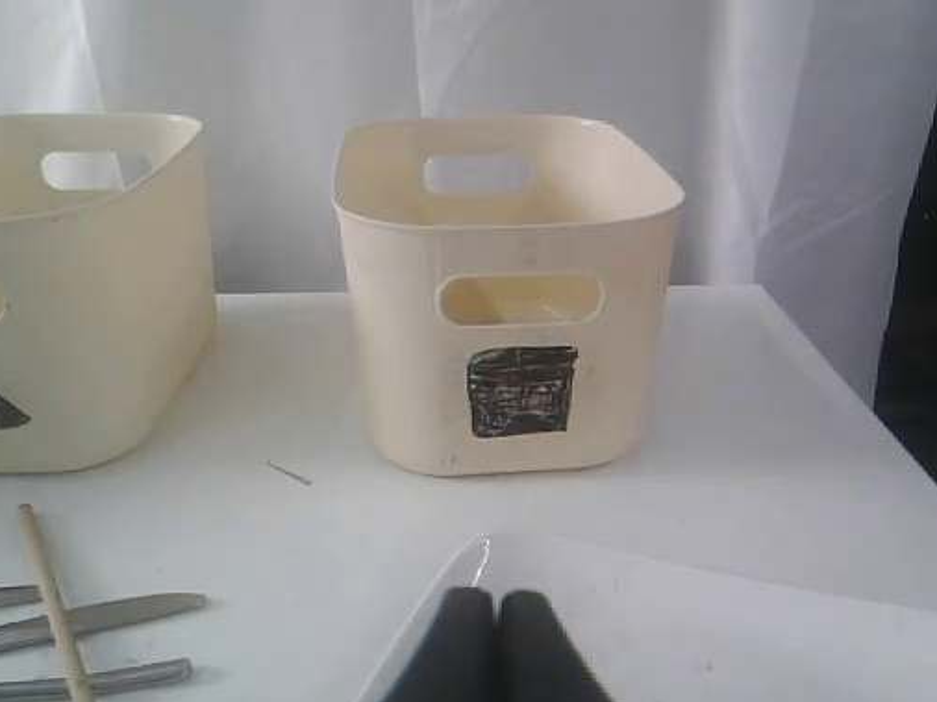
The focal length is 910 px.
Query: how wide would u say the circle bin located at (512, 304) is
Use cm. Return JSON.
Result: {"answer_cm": 14.3}
